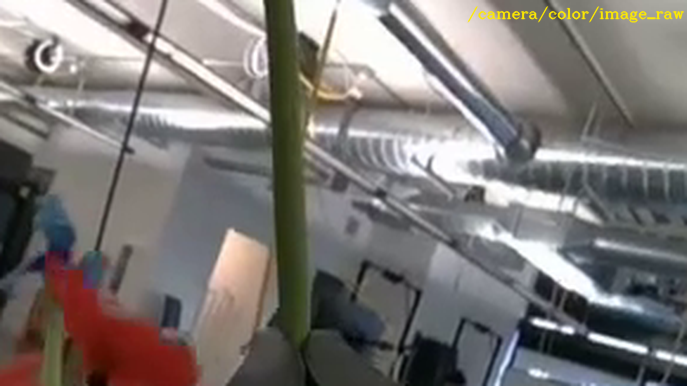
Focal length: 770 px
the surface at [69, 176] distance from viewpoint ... 5.04 m.
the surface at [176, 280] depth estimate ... 5.07 m.
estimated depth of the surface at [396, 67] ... 4.88 m.
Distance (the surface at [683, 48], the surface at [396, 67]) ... 1.56 m.
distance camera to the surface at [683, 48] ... 4.00 m.
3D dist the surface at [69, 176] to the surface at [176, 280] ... 1.02 m.
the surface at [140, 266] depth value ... 5.02 m.
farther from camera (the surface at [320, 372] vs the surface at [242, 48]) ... The surface at [242, 48].
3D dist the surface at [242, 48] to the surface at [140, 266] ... 1.58 m.
